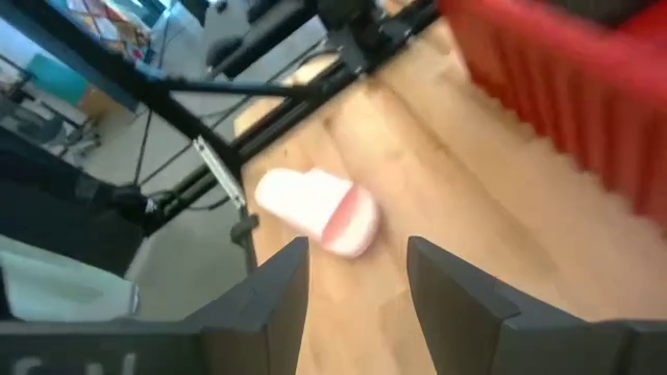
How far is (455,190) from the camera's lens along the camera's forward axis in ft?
1.37

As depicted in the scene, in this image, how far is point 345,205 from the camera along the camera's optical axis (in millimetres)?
478

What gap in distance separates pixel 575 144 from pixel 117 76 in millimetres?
612

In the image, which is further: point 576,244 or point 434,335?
point 576,244

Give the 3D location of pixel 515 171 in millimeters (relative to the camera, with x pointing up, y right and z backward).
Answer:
(21, 212, -386)

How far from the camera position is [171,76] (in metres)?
0.56

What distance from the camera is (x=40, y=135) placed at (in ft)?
14.36

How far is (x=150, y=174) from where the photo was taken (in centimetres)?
305.0

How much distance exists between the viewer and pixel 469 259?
14.39 inches

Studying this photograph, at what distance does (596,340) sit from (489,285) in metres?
0.03

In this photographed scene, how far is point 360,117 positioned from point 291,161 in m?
0.15

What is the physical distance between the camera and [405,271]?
39.9 cm

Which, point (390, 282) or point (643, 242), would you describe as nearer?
point (643, 242)

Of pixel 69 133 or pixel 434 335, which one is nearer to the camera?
pixel 434 335

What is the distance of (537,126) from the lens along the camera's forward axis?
1.246ft

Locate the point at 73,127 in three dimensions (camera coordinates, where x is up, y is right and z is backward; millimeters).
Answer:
(858, -3541, -4622)

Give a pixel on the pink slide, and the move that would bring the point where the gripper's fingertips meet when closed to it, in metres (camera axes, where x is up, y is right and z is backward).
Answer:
(317,207), offset (-0.006, -0.028, -0.348)

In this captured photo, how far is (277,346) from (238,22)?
1.07 m
